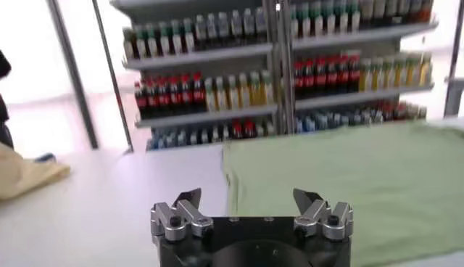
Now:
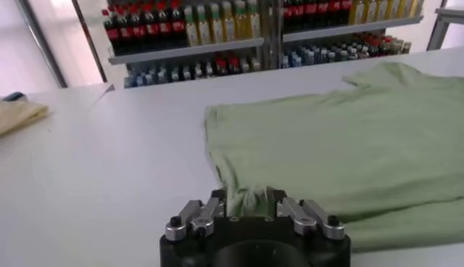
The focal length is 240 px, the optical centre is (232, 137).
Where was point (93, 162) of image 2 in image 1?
[96, 222]
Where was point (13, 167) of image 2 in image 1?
[23, 224]
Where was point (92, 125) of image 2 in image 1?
[103, 186]
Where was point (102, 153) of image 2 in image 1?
[106, 213]
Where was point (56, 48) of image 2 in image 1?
[93, 114]
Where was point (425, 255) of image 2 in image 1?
out of view
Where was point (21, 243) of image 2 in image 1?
out of view
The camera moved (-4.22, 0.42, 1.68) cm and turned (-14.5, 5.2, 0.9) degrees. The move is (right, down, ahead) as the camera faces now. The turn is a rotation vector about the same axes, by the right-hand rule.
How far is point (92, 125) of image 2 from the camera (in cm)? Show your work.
Match in image 1: (103, 186)
Lens distortion: small
Without the rotation = (103, 186) rotated by (14.5, -5.2, -0.9) degrees = (77, 128)
Disparity in x = 77 − 92 = -15 px
Pixels from centre = 77 − 232 = -155 px
Depth = (focal length × move right − pixels from centre × move ahead) / disparity = (240 × (-4.22) − (-155) × 1.68) / (-15) = (-1012.8 − (-260.4)) / (-15) = -752.4 / (-15) = 50.2 cm
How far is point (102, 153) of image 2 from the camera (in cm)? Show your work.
Match in image 1: (106, 213)
Lens distortion: small
Without the rotation = (106, 213) rotated by (14.5, -5.2, -0.9) degrees = (84, 154)
Disparity in x = 84 − 102 = -18 px
Pixels from centre = 84 − 232 = -148 px
Depth = (focal length × move right − pixels from centre × move ahead) / disparity = (240 × (-4.22) − (-148) × 1.68) / (-18) = (-1012.8 − (-248.64)) / (-18) = -764.16 / (-18) = 42.5 cm
